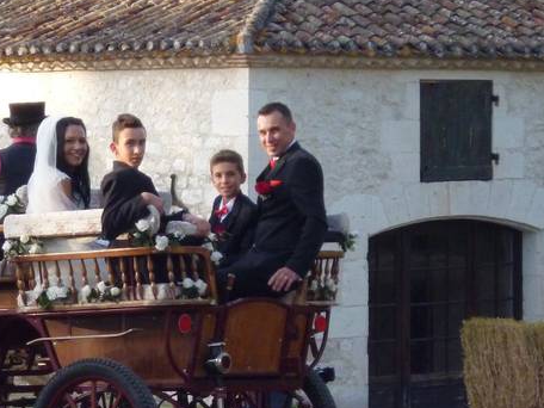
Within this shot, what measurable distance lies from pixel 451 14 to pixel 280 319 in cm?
1857

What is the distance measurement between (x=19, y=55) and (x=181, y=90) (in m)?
2.40

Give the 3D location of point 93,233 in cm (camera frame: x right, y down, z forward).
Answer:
(-84, 14, 1391)

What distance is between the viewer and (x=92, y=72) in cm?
3271

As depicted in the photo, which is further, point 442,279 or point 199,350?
point 442,279

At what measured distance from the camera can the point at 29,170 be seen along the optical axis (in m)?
17.2

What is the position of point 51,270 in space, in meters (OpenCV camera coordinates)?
(-1.05, 0.32, 14.09)

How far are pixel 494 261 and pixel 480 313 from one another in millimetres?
627

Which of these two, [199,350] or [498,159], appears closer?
[199,350]

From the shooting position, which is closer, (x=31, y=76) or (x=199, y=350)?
(x=199, y=350)

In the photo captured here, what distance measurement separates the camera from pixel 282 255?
1424cm

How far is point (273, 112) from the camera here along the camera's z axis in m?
14.4

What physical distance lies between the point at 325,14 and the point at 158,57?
6.00 feet

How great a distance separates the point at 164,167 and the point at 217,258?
17547mm

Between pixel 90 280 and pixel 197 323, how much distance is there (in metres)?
0.55

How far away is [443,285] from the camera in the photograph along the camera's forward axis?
33.9 m

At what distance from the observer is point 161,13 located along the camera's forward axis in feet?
106

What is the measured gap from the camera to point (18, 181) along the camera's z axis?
17.1 m

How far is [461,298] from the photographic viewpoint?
3422cm

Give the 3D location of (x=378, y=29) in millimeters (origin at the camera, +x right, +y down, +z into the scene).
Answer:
(1126, -1845, 31210)

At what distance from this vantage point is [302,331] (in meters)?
14.5

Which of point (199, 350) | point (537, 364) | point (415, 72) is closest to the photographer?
point (199, 350)

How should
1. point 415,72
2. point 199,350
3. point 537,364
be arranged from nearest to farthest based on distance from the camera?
1. point 199,350
2. point 537,364
3. point 415,72
